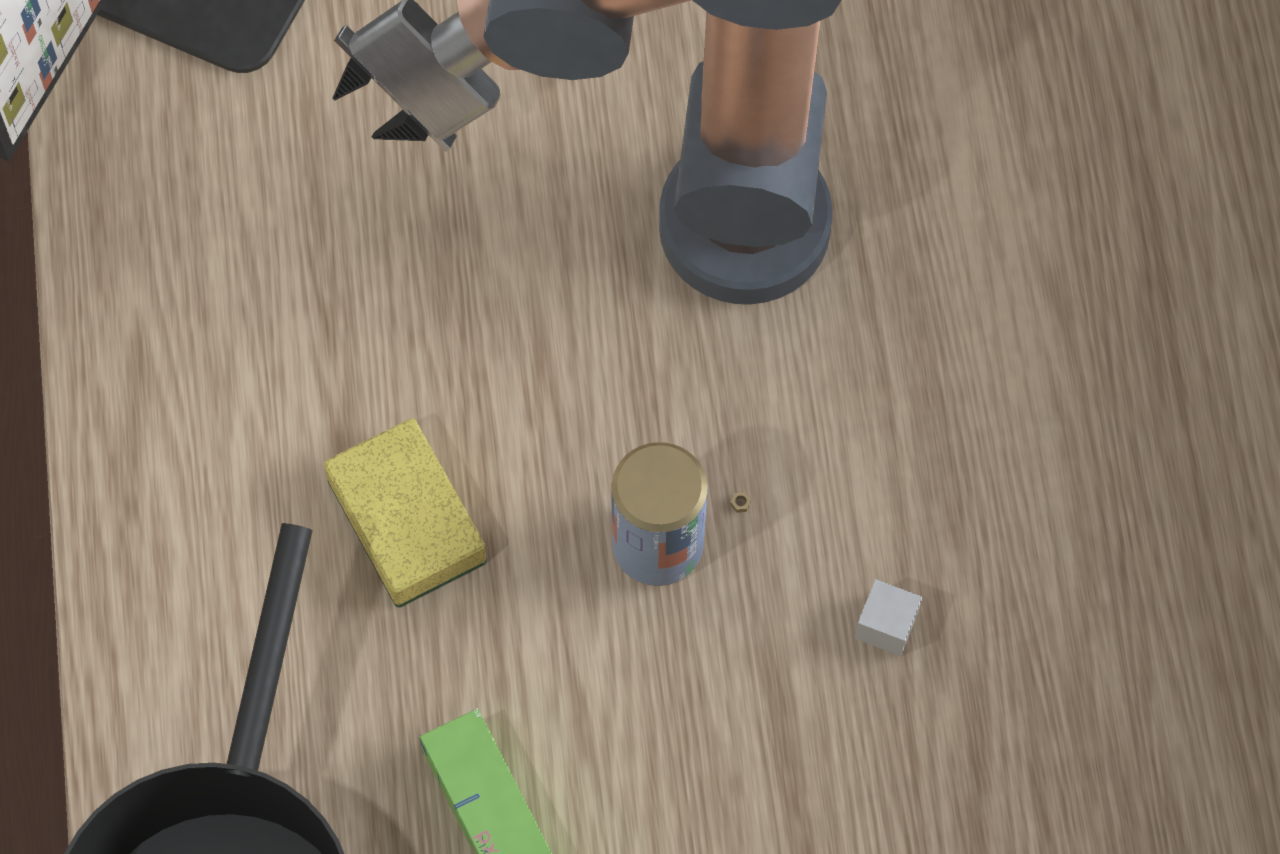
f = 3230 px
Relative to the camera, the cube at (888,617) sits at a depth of 2.27 meters.
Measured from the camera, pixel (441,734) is 2.24 meters away.
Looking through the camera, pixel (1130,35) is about 2.49 meters away.
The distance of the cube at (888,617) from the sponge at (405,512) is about 0.35 meters.
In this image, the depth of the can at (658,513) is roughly 2.21 meters.
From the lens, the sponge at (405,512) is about 2.30 meters away.
